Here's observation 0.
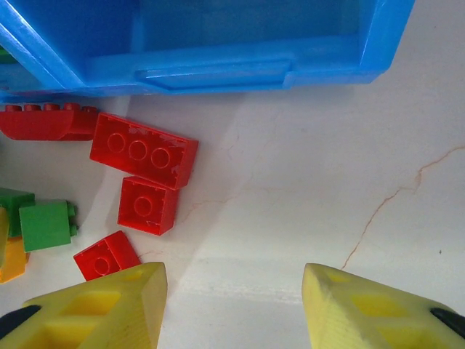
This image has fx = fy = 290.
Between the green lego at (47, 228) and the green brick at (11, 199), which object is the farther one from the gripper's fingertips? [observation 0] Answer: The green brick
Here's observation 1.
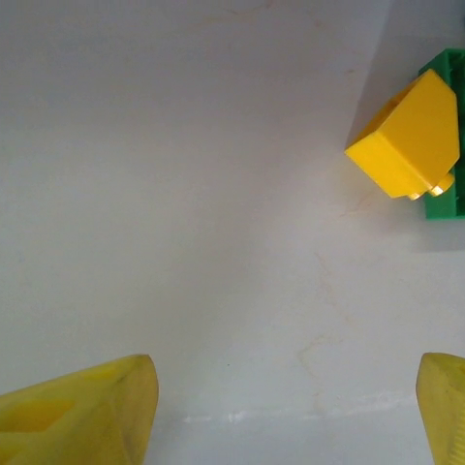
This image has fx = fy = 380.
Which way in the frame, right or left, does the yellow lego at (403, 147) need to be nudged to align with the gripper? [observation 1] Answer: Left
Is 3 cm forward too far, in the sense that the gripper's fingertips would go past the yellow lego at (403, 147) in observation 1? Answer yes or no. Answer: No
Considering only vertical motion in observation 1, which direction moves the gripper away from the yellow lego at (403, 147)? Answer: Down
